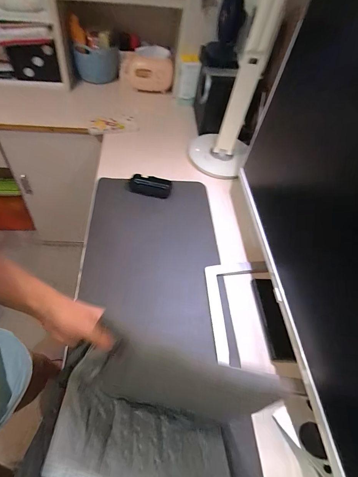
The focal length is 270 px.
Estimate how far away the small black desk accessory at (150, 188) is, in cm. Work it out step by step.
Edge pixels: (128, 182), (171, 190)
Actual size ≈ 11.8 cm
Apparent size = √((171 - 128)² + (190 - 182)²) = 44 px
Distance = focal length · actual size / apparent size = 270 · 11.8 / 44 = 72.4 cm
